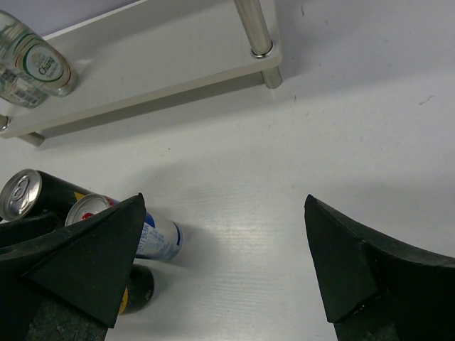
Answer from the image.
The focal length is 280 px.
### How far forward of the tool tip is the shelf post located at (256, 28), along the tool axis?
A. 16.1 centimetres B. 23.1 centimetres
B

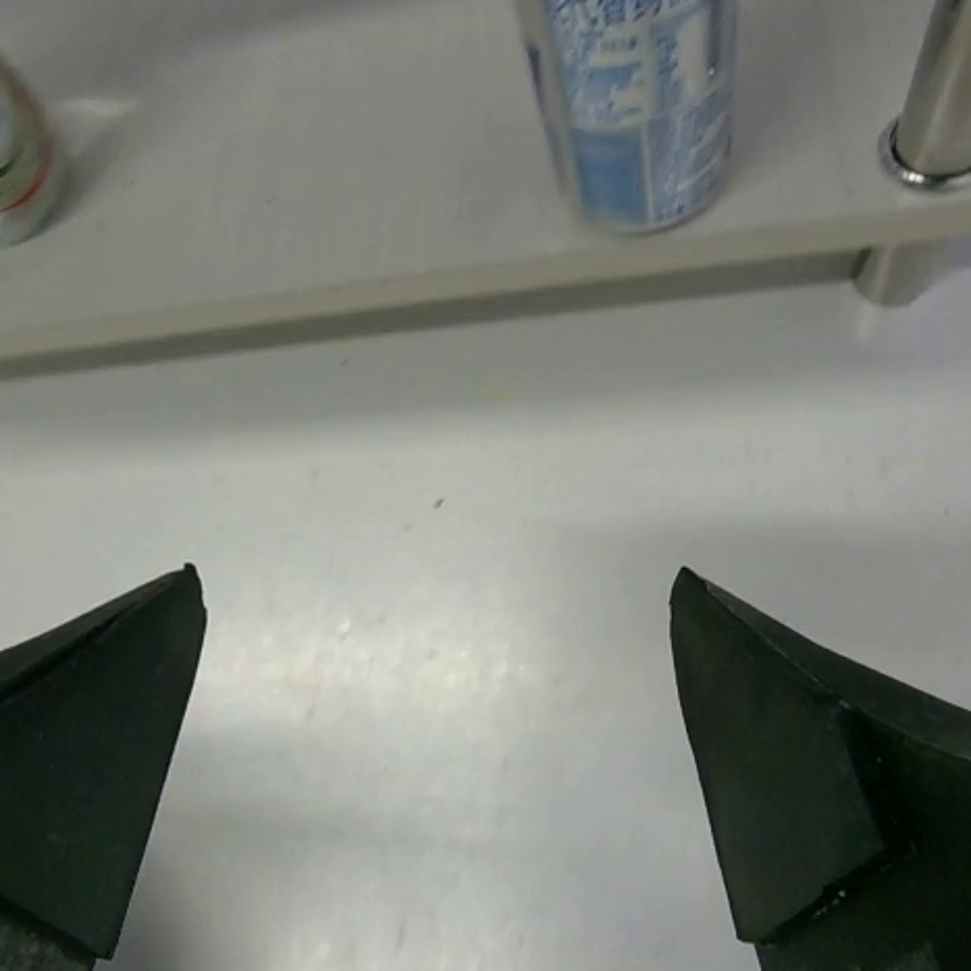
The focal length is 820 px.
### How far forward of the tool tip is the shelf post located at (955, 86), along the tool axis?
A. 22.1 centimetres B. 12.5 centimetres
B

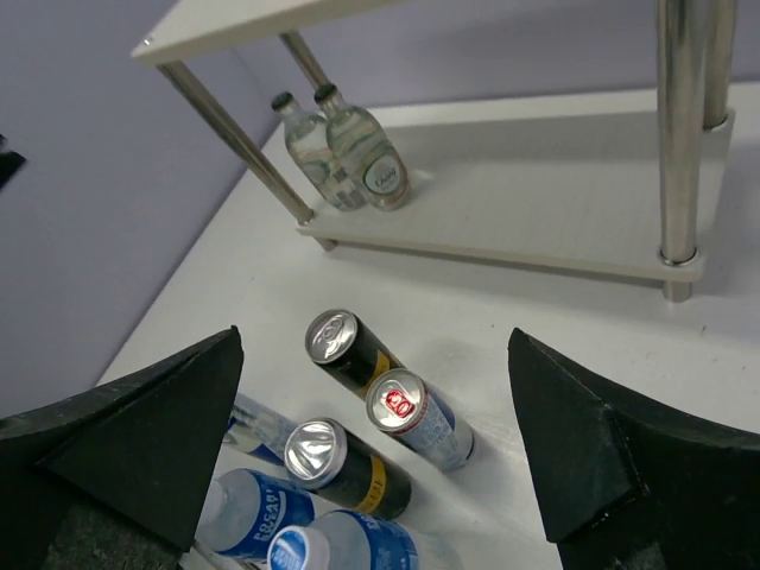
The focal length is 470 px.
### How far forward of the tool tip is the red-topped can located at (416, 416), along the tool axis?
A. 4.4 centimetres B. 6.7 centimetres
B

